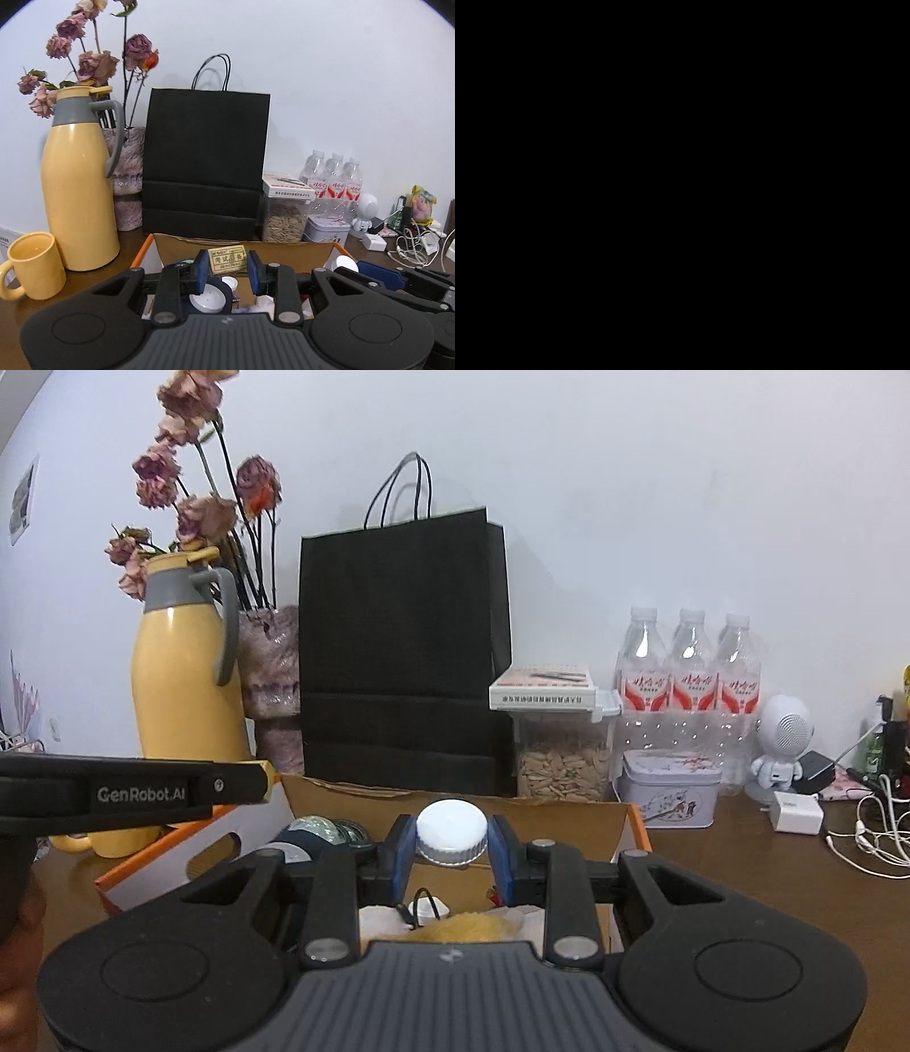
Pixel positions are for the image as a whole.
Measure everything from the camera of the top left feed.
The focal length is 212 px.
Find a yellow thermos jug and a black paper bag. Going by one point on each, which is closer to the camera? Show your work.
Yellow thermos jug: at (76, 185), depth: about 26.4 cm
Black paper bag: at (205, 165), depth: about 42.3 cm
Compare the depths: 26.4 < 42.3
Closer to the camera: yellow thermos jug
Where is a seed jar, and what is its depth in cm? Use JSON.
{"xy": [284, 219], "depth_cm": 45.4}
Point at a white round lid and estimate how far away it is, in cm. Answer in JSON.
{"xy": [207, 299], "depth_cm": 21.5}
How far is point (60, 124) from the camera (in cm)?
23.8
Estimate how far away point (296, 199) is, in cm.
39.3
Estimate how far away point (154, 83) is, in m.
0.452
